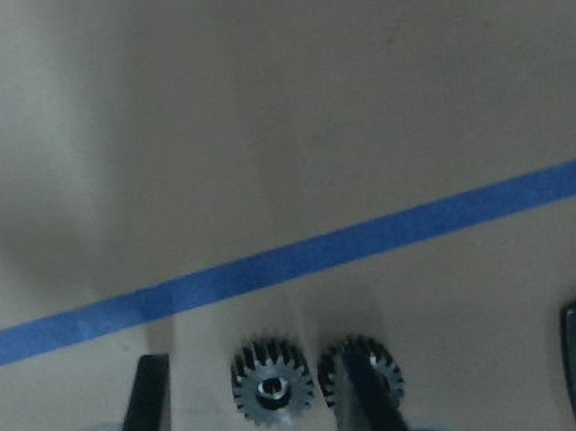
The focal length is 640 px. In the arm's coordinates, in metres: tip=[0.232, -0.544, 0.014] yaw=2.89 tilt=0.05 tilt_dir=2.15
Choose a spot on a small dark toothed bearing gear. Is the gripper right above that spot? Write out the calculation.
Small dark toothed bearing gear: pixel (274, 393)
Spot straight below the gripper: (246, 363)
Error right in the picture ≈ 0.008 m
Error up in the picture ≈ -0.010 m
Picture right, in the arm's axes = (cos(yaw), sin(yaw)) = (cos(2.89), sin(2.89)) = (-0.969, 0.249)
Picture up, in the arm's axes = (-sin(yaw), cos(yaw)) = (-0.249, -0.969)
Move = error right × picture right + error up × picture up = 0.008 × (-0.969, 0.249) + (-0.010) × (-0.249, -0.969) = (-0.005, 0.012) m
Target = tip + move = (0.232, -0.544) + (-0.005, 0.012) = (0.227, -0.532) m
Length of the move = √((-0.005)² + 0.012²) = 0.013 m
Lined up (within 0.02 m)? 0.013 < 0.02, so yes
